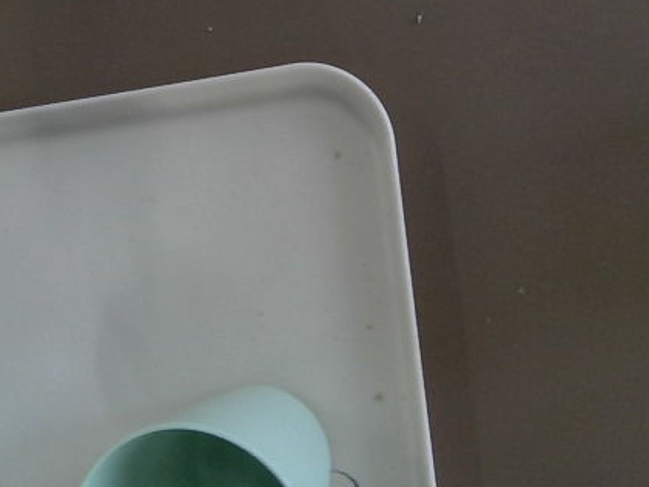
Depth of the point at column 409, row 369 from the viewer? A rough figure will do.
28 cm.
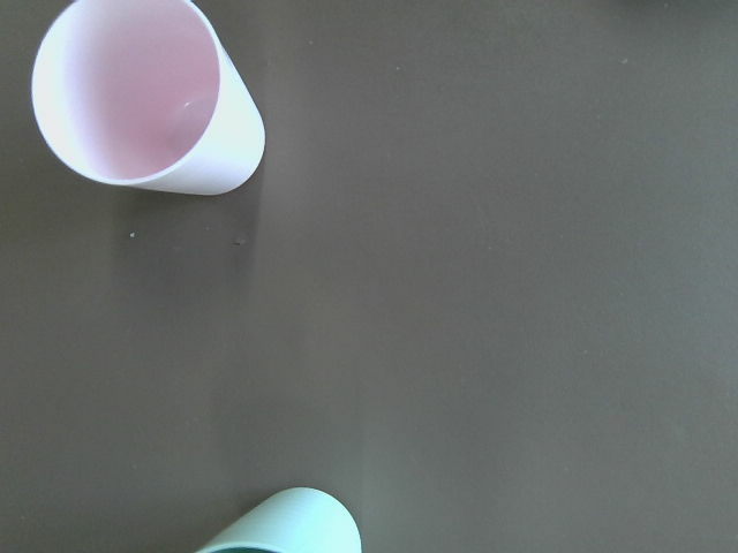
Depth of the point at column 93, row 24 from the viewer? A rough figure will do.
21 cm.
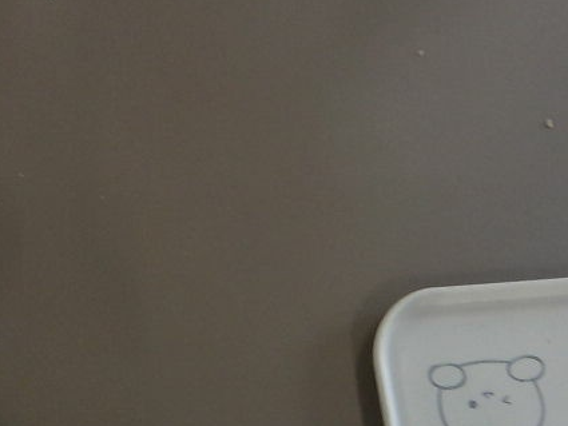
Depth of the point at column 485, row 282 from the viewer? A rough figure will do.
33 cm.
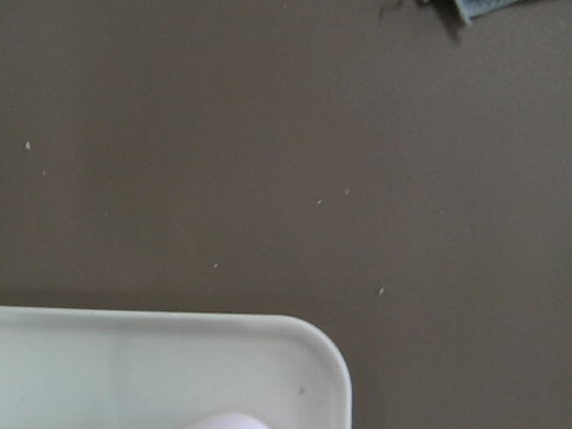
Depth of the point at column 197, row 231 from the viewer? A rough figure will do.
27 cm.
